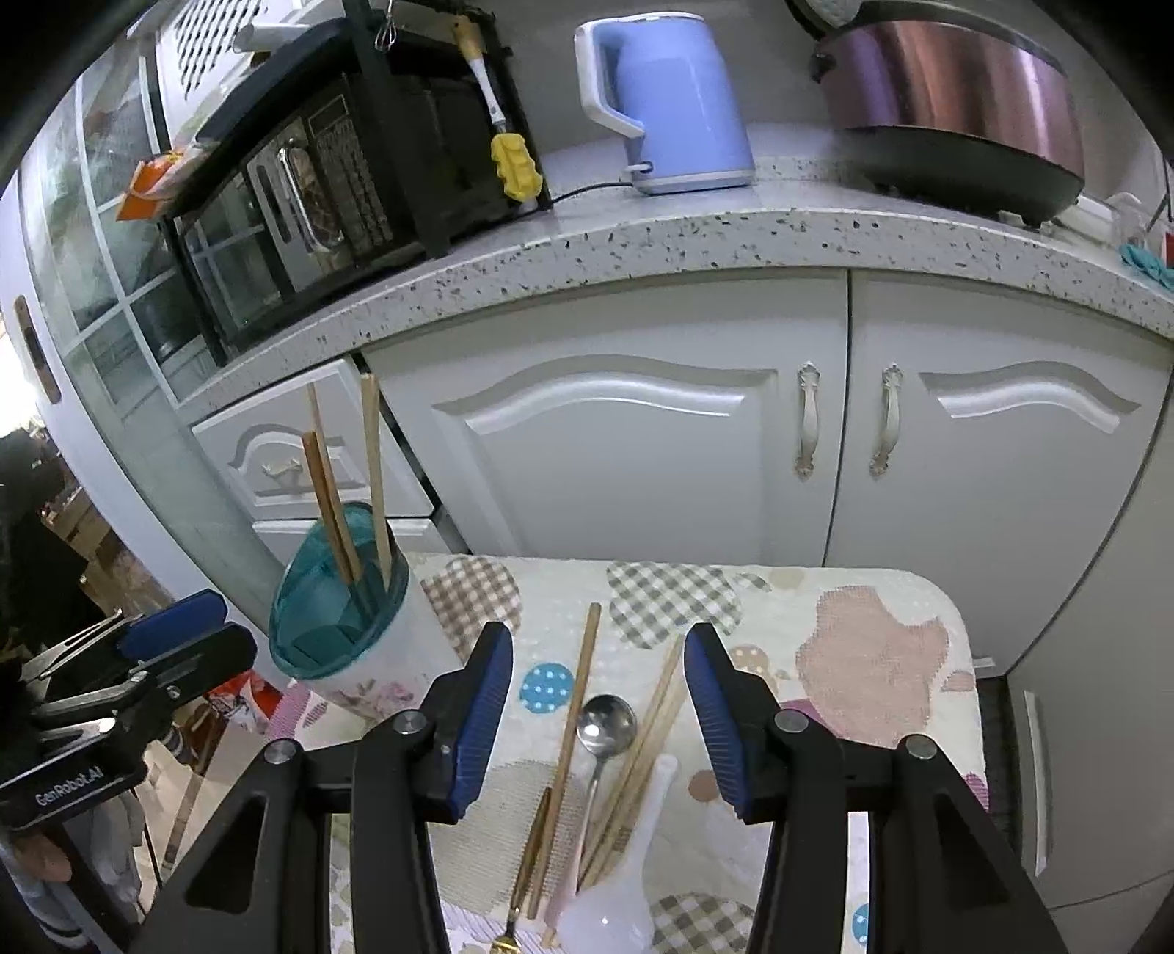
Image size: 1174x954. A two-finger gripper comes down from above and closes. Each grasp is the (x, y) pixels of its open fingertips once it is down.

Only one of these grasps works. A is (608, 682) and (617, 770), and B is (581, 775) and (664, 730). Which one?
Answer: A

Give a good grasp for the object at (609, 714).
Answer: [[566, 749], [646, 704]]

